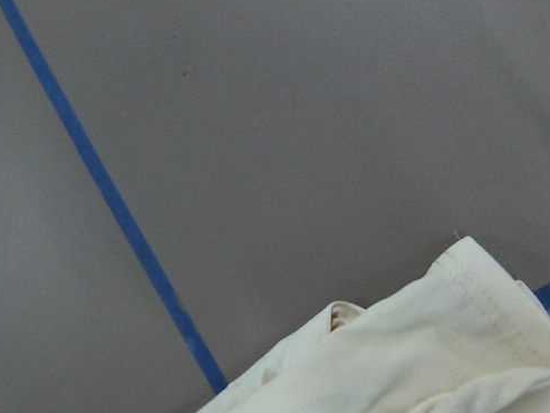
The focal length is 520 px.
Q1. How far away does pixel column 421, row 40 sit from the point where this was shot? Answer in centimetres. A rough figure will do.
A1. approximately 23cm

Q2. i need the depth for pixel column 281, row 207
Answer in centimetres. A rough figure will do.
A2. approximately 26cm

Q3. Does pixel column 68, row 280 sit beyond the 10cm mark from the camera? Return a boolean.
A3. true

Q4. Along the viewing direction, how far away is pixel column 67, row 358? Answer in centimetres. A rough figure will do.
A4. approximately 30cm

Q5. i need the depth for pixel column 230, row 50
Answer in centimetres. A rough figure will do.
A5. approximately 27cm

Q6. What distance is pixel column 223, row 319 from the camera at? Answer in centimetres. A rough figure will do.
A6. approximately 27cm

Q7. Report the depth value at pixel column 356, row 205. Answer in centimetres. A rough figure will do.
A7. approximately 24cm

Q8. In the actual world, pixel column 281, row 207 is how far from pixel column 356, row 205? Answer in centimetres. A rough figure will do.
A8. approximately 4cm

